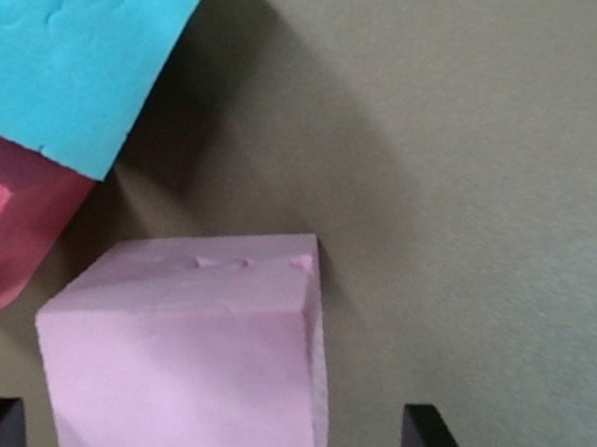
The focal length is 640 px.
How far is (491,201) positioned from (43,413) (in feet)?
0.539

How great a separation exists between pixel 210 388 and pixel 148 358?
16mm

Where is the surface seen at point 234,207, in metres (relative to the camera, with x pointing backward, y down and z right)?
(-0.195, -0.005, -0.020)

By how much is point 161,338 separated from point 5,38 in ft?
0.232

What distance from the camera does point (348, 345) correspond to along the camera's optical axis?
0.204m

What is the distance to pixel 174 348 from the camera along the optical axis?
0.466 feet

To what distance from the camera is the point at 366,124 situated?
0.186m

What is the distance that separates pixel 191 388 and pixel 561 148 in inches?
4.73

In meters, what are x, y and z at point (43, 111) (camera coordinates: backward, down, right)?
(-0.130, -0.023, -0.054)

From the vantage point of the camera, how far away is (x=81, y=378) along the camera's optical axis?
5.73 inches

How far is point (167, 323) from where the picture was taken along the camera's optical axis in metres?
0.141

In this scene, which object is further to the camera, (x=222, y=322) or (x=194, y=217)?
(x=194, y=217)

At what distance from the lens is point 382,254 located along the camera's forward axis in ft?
0.641

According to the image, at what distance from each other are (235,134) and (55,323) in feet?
0.252

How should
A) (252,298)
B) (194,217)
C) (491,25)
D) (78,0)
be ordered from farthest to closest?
(194,217), (491,25), (252,298), (78,0)

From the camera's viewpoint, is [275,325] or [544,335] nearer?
[275,325]

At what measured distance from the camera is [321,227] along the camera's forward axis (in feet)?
0.639

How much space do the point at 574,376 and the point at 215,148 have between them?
0.421 ft

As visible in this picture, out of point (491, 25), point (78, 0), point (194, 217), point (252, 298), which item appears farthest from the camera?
point (194, 217)

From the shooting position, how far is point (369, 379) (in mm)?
206

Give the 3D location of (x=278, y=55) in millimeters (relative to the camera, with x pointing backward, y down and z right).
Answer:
(-183, -48, -6)

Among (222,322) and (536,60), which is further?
(536,60)

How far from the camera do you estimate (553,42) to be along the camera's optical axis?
0.579 ft
